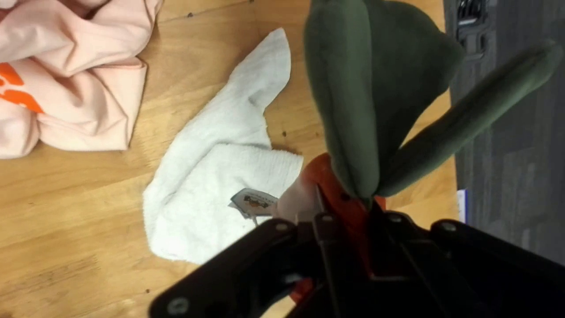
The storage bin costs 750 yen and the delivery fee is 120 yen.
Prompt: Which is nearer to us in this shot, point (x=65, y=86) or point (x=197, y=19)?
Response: point (x=65, y=86)

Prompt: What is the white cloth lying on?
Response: A wooden surface

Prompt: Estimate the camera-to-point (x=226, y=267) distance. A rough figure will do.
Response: ~0.10 meters

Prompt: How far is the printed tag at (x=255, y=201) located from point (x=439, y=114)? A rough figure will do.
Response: ~0.27 meters

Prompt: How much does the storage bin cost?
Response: 750 yen

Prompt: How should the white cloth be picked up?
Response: Pinch a fold and lift gently

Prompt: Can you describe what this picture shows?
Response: A black gripper is over a wooden surface with a white cloth and a pale pink fabric with an orange mark, and a soft-looking green and red object is close to the camera.

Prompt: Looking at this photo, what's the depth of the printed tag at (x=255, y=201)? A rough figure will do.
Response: ~0.38 meters

